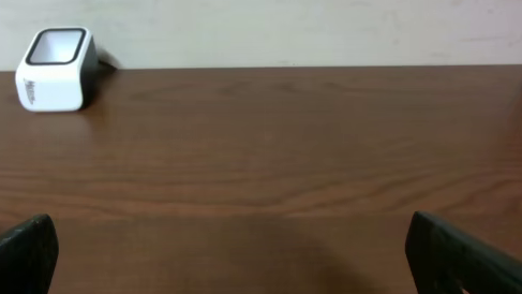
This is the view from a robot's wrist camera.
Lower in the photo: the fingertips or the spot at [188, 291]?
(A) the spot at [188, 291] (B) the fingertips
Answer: A
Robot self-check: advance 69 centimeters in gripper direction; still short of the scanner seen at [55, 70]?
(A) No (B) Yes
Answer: A
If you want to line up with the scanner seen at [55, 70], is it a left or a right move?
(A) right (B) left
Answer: B
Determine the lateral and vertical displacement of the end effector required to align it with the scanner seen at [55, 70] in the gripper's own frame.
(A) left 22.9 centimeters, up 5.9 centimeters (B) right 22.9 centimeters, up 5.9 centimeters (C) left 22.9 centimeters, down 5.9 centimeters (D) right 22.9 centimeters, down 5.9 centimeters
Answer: C
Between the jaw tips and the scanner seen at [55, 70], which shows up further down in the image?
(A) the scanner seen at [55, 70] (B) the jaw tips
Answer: B
